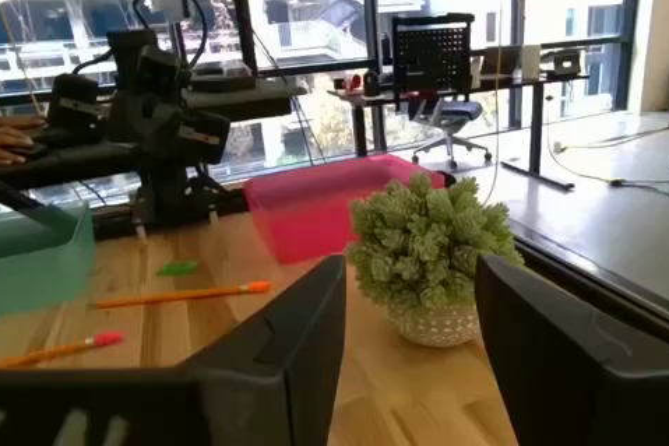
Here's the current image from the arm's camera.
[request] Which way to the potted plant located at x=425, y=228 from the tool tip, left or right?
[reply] right
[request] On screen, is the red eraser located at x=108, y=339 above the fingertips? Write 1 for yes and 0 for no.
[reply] 0
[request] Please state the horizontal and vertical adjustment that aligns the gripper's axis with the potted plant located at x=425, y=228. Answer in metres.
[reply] 0.029m right, 0.094m down
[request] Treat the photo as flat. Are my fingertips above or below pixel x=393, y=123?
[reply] below
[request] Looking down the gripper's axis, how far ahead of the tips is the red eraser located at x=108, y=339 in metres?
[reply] 0.259m
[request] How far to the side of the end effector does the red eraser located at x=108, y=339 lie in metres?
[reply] 0.266m left
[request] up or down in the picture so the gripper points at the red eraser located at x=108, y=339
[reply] down
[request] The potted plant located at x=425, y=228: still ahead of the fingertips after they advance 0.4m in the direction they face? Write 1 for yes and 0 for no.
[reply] 0
